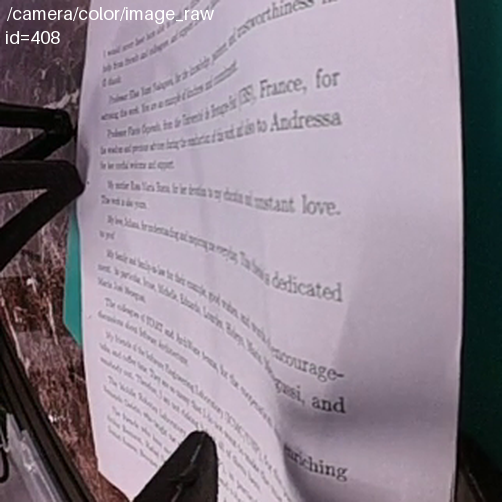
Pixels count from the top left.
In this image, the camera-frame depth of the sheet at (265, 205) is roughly 11.4 centimeters.
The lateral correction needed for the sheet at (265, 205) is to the left.
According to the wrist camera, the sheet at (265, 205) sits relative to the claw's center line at 3.5 centimeters up.
